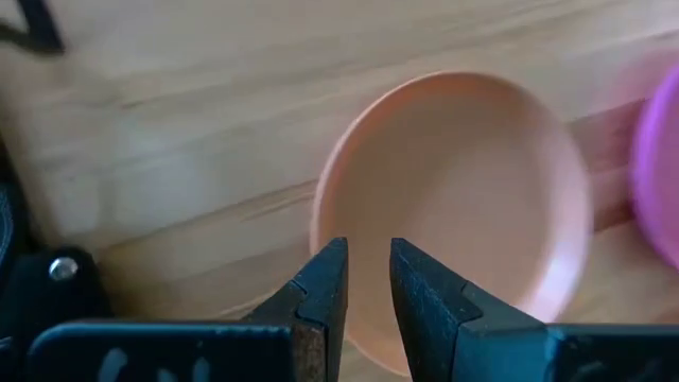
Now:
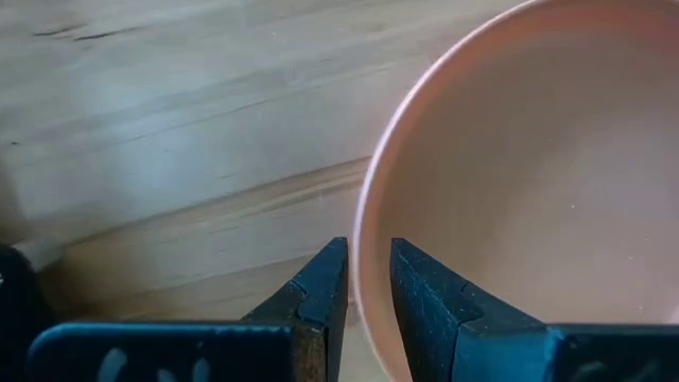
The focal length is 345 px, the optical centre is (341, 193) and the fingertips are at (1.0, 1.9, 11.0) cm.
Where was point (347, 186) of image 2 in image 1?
[303, 200]
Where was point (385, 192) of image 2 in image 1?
[328, 203]
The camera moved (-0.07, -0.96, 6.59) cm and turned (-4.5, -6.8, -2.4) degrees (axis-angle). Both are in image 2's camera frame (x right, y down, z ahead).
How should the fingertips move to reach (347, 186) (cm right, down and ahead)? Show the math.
Same point in image 1: (303, 200)
Lens distortion: small
Without the rotation = (303, 200) rotated by (4.5, 6.8, 2.4) degrees = (344, 172)
Shift in y = 172 - 186 = -14 px
Pixels from centre = 172 - 193 = -21 px
Depth = (focal length * move down - pixels from centre * move ahead) / shift = (345 * (-0.96) - (-21) * 6.59) / (-14) = (-331.2 - (-138.39)) / (-14) = -192.81 / (-14) = 13.8 cm
Right of the camera = (x - centre x) * depth / focal length = (347 - 341) * 13.8 / 345 = 0.2 cm
Down from the camera = (y - centre y) * depth / focal length = (186 - 193) * 13.8 / 345 = -0.3 cm
From the fingertips = (right, down, depth) - fingertips = (0.2, -0.3, 13.8) - (1.0, 1.9, 11.0) = (-0.8, -2.2, 2.8) cm
Between the fingers? no
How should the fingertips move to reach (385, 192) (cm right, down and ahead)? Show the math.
Same point in image 1: (328, 203)
Lens distortion: small
Without the rotation = (328, 203) rotated by (4.5, 6.8, 2.4) degrees = (369, 176)
Shift in x = 369 - 385 = -16 px
Pixels from centre = 369 - 341 = 28 px
Depth = (focal length * move right - pixels from centre * move ahead) / shift = (345 * (-0.07) - 28 * 6.59) / (-16) = (-24.15 - 184.52) / (-16) = -208.67 / (-16) = 13.0 cm
Right of the camera = (x - centre x) * depth / focal length = (385 - 341) * 13.0 / 345 = 1.7 cm
Down from the camera = (y - centre y) * depth / focal length = (192 - 193) * 13.0 / 345 = 0.0 cm
From the fingertips = (right, down, depth) - fingertips = (1.7, 0.0, 13.0) - (1.0, 1.9, 11.0) = (0.7, -1.9, 2.0) cm
Between the fingers? no
